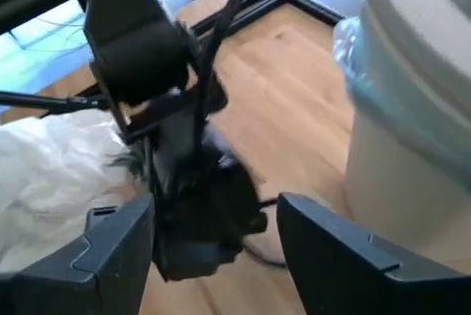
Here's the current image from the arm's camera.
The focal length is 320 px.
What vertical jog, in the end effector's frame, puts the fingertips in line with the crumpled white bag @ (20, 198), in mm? down 162
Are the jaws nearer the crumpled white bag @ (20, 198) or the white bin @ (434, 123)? white bin
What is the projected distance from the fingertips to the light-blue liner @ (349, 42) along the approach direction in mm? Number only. 196
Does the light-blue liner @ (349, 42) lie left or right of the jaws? right
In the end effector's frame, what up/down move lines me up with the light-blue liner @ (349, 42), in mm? up 48
